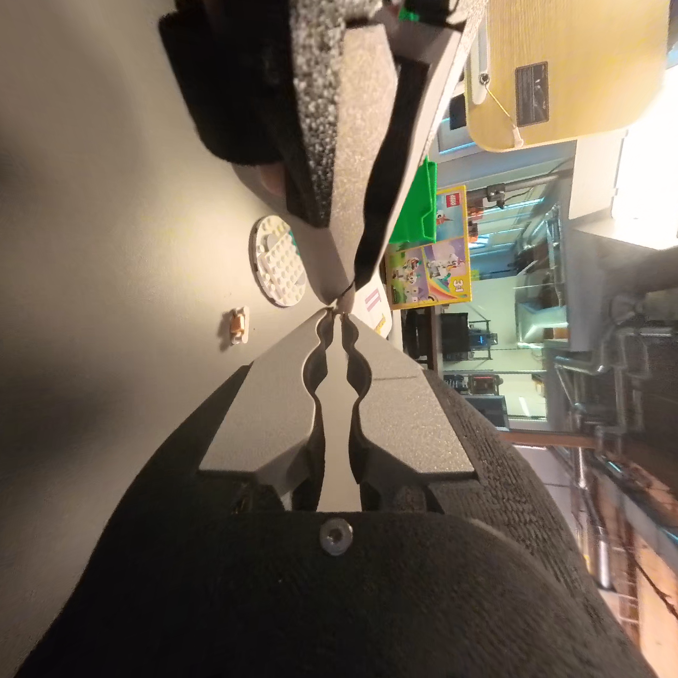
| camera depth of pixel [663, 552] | 2.802 meters |
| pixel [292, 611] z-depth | 0.042 meters |
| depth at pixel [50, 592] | 0.086 meters |
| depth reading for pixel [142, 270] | 0.117 meters |
